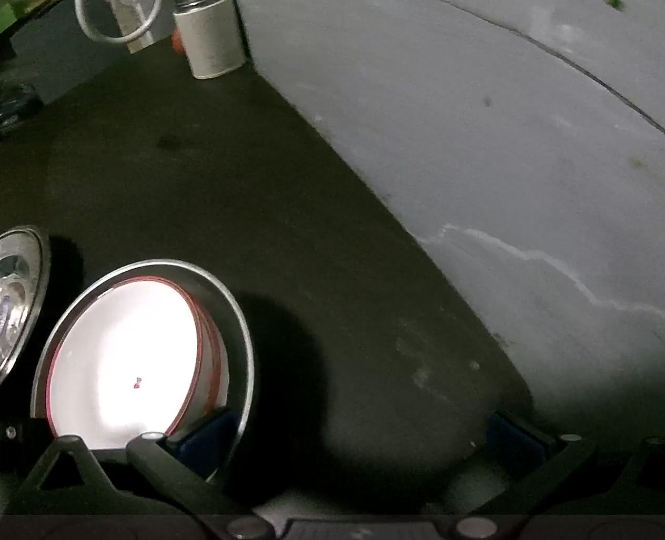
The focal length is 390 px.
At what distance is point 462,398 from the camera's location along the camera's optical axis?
0.18 m

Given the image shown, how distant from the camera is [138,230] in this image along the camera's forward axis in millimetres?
279

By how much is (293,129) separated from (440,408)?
251 mm

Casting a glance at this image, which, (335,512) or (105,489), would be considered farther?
(335,512)

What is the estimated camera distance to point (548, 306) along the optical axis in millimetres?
152

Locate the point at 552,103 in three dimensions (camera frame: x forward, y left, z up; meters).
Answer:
(0.104, -0.069, 0.057)

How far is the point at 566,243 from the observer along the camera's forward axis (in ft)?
0.42

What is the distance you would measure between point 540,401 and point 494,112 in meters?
0.15

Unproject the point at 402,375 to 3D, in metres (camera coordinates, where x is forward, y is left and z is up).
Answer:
(0.193, -0.036, -0.054)

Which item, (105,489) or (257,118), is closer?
(105,489)

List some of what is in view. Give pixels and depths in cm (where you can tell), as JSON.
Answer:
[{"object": "white canister", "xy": [209, 37], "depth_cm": 36.7}, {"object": "white cable", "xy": [80, 12]}]

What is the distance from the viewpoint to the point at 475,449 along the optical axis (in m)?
0.17

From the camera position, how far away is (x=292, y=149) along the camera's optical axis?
305 millimetres

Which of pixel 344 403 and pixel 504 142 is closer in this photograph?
pixel 504 142

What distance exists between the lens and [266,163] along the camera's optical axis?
29.9 centimetres

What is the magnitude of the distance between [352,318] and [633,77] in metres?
0.18

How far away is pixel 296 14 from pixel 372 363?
24.8 cm

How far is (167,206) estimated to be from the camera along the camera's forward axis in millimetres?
288
